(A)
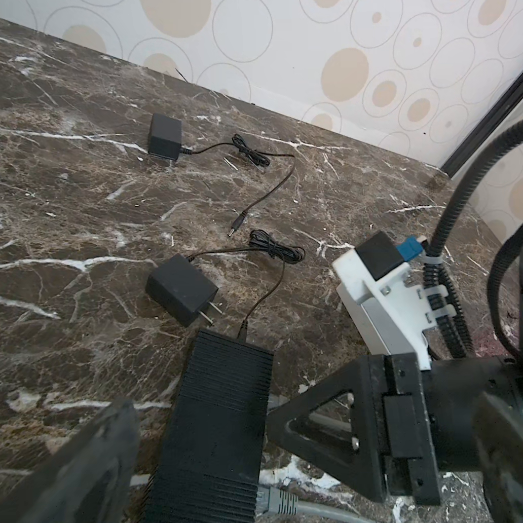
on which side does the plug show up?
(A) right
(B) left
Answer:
B
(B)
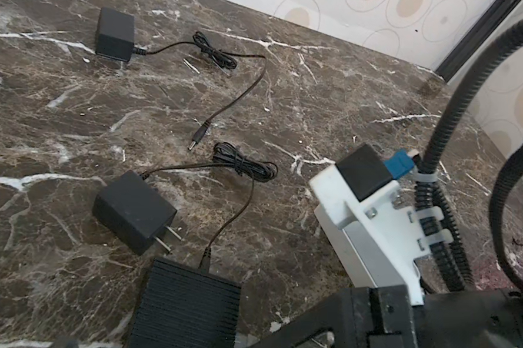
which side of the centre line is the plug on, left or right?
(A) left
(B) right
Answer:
A
